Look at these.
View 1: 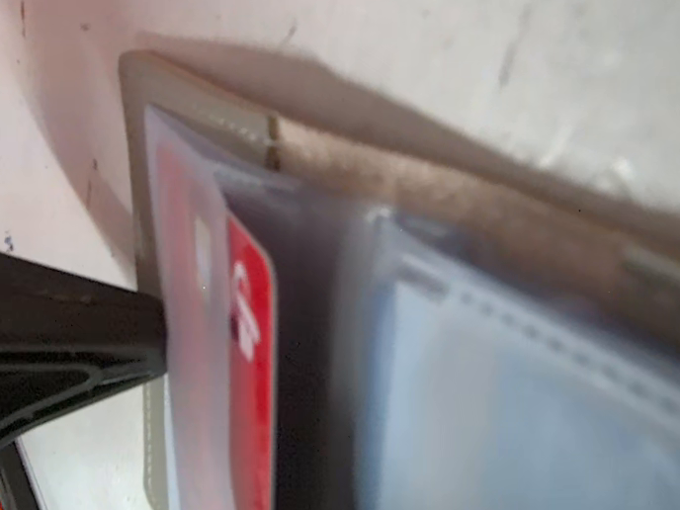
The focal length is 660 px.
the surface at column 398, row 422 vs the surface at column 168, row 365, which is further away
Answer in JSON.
{"estimate": "surface at column 168, row 365"}
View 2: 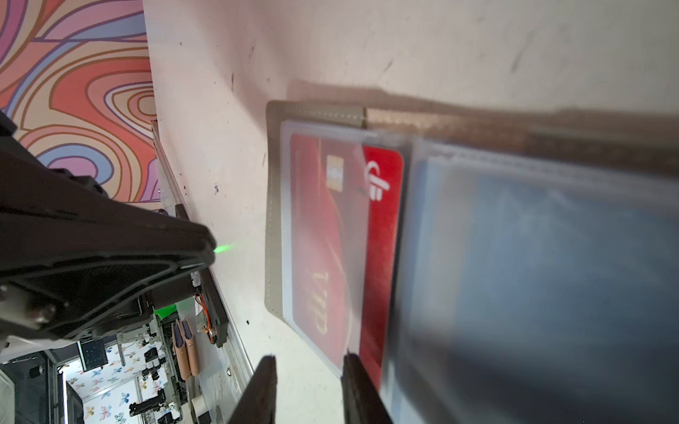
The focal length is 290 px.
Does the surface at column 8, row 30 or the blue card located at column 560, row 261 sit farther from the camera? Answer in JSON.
{"estimate": "surface at column 8, row 30"}
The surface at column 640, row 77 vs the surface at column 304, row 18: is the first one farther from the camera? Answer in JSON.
{"estimate": false}
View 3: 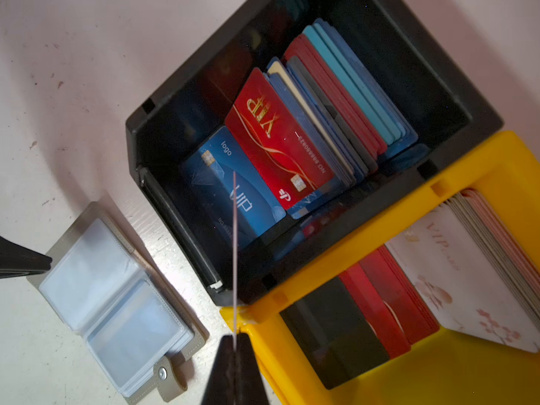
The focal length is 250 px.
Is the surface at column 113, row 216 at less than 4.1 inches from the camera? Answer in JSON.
{"estimate": false}
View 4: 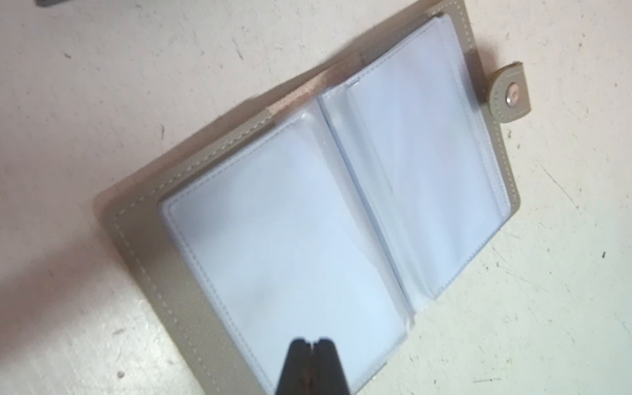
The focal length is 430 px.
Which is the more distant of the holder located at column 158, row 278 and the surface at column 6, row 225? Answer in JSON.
{"estimate": "holder located at column 158, row 278"}
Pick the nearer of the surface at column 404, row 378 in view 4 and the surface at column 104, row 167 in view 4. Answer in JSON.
{"estimate": "surface at column 104, row 167 in view 4"}
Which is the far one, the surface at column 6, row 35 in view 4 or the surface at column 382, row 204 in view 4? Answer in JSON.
{"estimate": "surface at column 382, row 204 in view 4"}
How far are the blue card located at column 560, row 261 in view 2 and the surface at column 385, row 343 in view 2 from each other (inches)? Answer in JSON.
{"estimate_in": 2.7}
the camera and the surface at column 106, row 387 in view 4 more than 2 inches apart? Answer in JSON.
{"estimate": true}
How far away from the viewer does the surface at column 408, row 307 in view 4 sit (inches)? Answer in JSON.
{"estimate_in": 6.9}
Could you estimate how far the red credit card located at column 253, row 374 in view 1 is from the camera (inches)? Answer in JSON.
{"estimate_in": 3.8}
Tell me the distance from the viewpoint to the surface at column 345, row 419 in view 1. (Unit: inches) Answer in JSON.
{"estimate_in": 3.7}
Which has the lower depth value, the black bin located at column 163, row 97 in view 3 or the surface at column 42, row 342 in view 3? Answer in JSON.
{"estimate": "black bin located at column 163, row 97 in view 3"}
